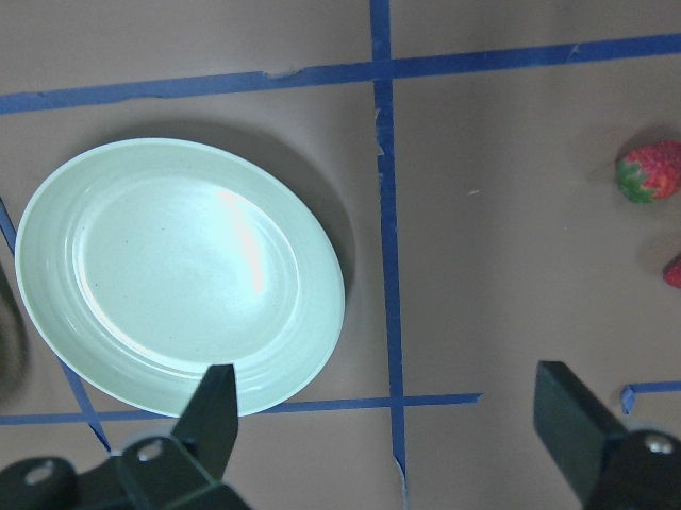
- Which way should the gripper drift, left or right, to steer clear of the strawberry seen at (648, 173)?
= left
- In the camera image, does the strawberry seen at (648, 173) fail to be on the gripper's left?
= yes
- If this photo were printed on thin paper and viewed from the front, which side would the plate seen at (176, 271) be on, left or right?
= left
